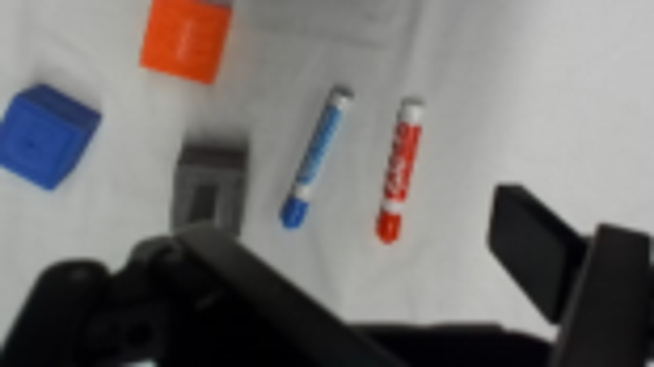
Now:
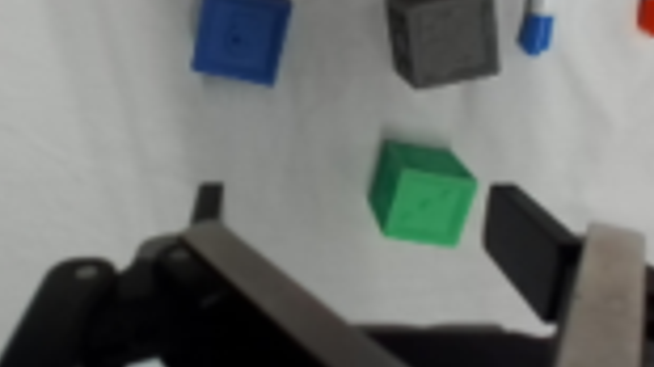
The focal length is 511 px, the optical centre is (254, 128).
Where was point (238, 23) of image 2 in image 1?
[35, 131]
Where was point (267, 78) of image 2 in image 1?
[50, 184]
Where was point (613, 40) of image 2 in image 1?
[355, 234]
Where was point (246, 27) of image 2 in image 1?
[41, 137]
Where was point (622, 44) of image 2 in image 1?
[360, 240]
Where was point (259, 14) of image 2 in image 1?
[55, 131]
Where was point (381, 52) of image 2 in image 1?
[169, 186]
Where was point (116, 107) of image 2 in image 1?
out of view
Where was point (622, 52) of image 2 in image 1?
[360, 246]
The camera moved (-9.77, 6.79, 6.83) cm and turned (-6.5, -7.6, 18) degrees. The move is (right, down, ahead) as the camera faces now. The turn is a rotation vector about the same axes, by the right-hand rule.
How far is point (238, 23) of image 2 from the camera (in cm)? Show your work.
Match in image 1: (35, 131)
Lens distortion: small
Without the rotation = (35, 131) rotated by (6.5, 7.6, -18) degrees = (113, 129)
Parallax in x = 113 - 238 = -125 px
Pixels from centre = 113 - 254 = -141 px
Depth = (focal length * move right - pixels from centre * move ahead) / parallax = (511 * (-9.77) - (-141) * 6.83) / (-125) = (-4992.47 - (-963.03)) / (-125) = -4029.44 / (-125) = 32.2 cm
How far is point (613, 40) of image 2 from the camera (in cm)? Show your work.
Match in image 1: (355, 234)
Lens distortion: small
Without the rotation = (355, 234) rotated by (6.5, 7.6, -18) degrees = (445, 131)
Parallax in x = 445 - 613 = -168 px
Pixels from centre = 445 - 254 = 191 px
Depth = (focal length * move right - pixels from centre * move ahead) / parallax = (511 * (-9.77) - 191 * 6.83) / (-168) = (-4992.47 - 1304.53) / (-168) = -6297 / (-168) = 37.5 cm
